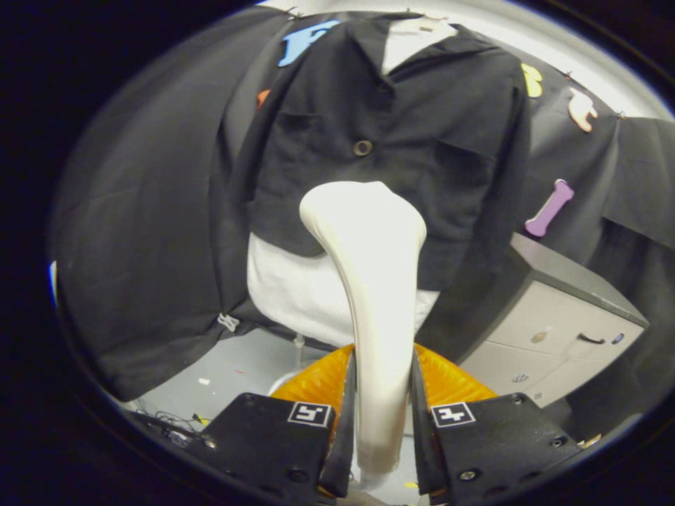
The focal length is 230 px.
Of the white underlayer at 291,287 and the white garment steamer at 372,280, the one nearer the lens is the white garment steamer.
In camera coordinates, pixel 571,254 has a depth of 608 mm.
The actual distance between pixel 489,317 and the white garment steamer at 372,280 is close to 279 mm.
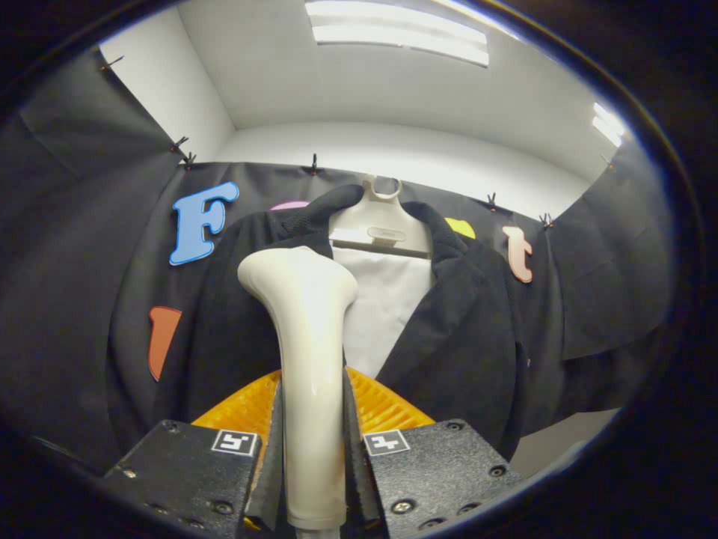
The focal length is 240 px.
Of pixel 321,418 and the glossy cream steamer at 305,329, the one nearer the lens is pixel 321,418.
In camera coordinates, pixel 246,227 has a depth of 250 mm.
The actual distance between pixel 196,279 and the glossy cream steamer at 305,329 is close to 631 mm.
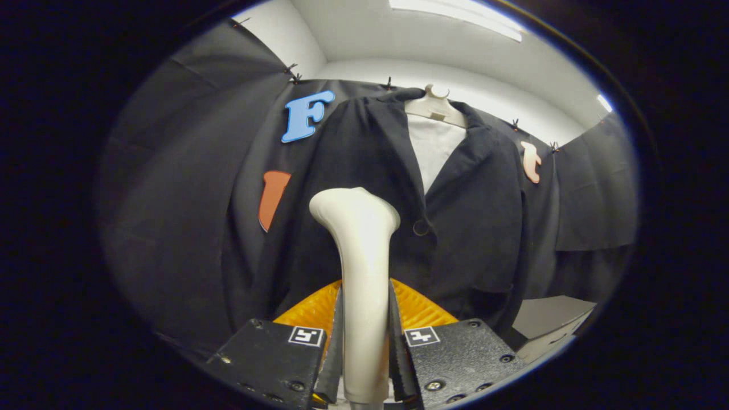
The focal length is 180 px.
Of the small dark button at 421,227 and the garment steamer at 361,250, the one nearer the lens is the garment steamer.
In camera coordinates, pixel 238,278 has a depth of 632 mm.
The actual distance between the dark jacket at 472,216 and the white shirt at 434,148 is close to 137 mm.
